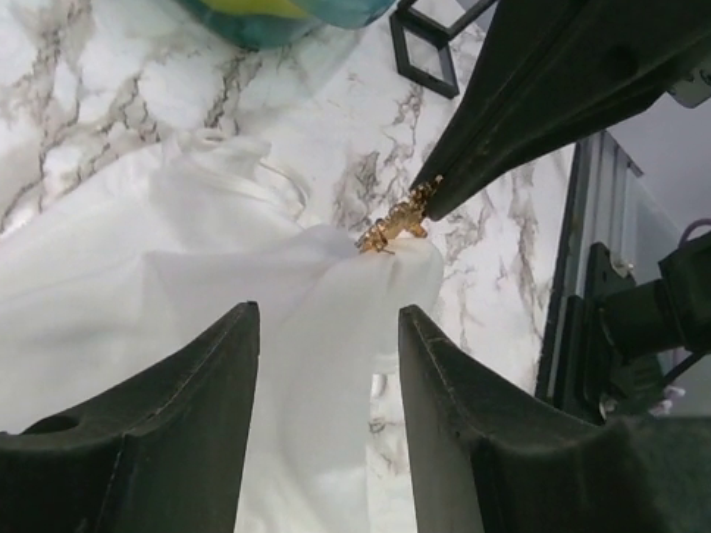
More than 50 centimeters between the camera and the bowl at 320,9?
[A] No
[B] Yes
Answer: A
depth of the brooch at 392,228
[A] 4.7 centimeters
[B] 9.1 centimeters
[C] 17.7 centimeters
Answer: C
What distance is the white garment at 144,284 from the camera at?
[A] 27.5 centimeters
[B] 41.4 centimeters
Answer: A
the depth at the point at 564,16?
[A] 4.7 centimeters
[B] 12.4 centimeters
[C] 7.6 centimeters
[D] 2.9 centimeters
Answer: B
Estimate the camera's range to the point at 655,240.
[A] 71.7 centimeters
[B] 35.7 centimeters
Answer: A
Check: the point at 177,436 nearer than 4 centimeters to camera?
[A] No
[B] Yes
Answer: A
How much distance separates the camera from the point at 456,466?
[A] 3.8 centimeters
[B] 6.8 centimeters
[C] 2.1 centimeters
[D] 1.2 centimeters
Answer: B
